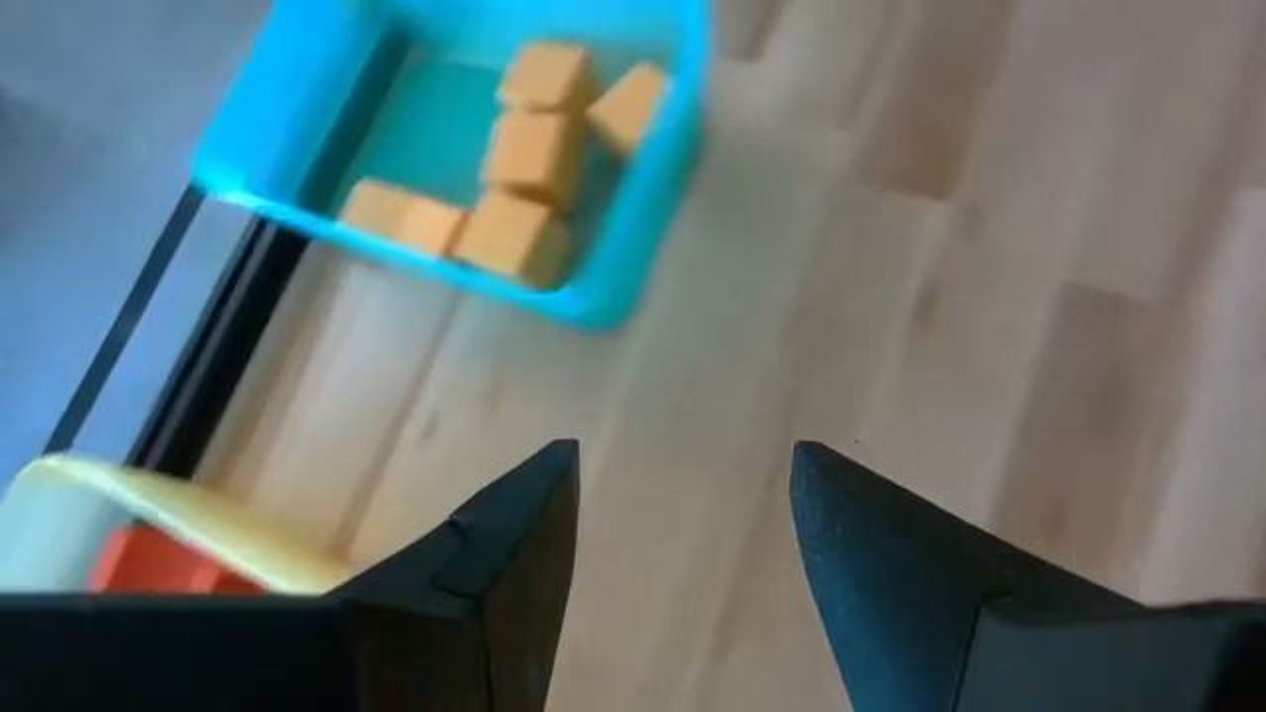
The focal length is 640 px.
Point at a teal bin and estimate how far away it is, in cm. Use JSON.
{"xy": [362, 97], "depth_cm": 31.6}
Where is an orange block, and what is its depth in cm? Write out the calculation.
Pixel: (517, 240)
Edge pixels: (468, 221), (567, 255)
Apparent span = sqrt((567 - 468)**2 + (255 - 221)**2) = 105 px
Real span ~ 4.2 cm
Depth = focal length * real span / apparent span = 640 * 4.2 / 105 = 25.6 cm
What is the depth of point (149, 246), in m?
1.609
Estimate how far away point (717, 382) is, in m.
0.248
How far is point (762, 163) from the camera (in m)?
0.268
